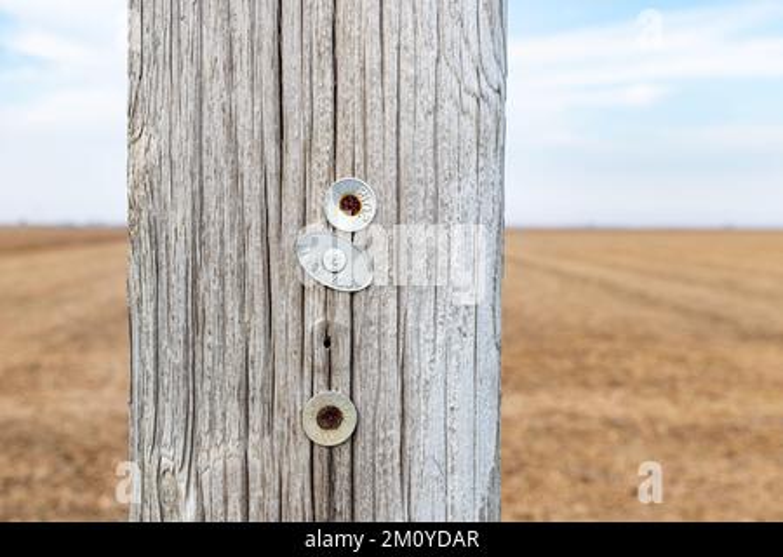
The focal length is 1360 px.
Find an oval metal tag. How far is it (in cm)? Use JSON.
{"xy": [334, 261], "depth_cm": 83.2}
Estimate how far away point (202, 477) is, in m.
0.860
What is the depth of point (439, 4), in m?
0.842
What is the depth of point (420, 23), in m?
0.843
